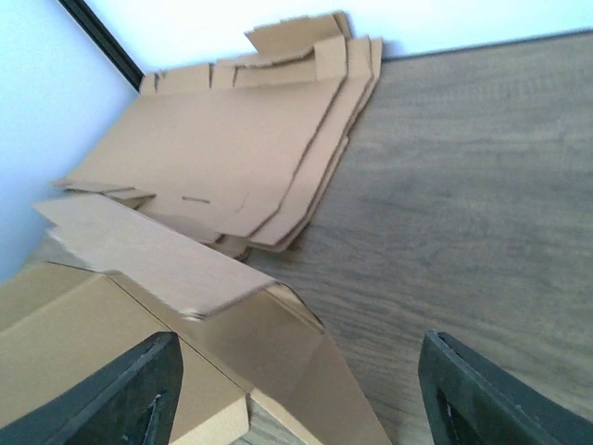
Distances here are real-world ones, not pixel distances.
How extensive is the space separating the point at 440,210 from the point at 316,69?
33.9 cm

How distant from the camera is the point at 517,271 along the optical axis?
30.1cm

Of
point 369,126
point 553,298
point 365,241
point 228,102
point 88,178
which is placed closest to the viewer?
point 553,298

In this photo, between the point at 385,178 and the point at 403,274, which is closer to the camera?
the point at 403,274

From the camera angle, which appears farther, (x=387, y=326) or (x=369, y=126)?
(x=369, y=126)

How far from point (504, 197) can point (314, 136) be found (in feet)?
0.824

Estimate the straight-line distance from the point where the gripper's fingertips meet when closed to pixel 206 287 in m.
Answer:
0.032

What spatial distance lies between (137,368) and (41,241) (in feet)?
2.401

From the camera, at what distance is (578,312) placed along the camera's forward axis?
10.51 inches

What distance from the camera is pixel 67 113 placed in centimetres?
75.2

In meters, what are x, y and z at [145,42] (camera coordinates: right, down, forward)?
(-0.317, -0.384, 0.763)

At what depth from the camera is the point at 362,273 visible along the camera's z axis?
0.359m

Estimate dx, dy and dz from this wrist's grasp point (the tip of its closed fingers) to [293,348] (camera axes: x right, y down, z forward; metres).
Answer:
(-0.002, 0.010, 0.034)

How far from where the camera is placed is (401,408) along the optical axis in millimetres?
278

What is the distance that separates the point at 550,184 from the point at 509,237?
0.223 ft

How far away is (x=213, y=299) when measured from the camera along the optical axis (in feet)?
0.312

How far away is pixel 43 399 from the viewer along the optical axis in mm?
212

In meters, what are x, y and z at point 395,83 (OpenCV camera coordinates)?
(0.142, -0.196, 0.508)

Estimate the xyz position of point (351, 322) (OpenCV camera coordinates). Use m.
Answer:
(0.053, 0.092, 0.335)

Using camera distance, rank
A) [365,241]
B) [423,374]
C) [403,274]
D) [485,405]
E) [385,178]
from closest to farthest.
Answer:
[485,405]
[423,374]
[403,274]
[365,241]
[385,178]

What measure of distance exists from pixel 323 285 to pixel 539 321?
0.606 ft

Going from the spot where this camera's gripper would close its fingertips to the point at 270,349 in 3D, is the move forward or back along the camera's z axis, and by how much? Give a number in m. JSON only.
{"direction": "forward", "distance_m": 0.029}

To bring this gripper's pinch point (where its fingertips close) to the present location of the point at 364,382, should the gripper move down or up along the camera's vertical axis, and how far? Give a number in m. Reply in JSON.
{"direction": "down", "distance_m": 0.099}

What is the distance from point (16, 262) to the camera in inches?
27.51

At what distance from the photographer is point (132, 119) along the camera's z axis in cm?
78.5

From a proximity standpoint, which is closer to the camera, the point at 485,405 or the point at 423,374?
the point at 485,405

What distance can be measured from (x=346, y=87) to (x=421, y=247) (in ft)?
0.972
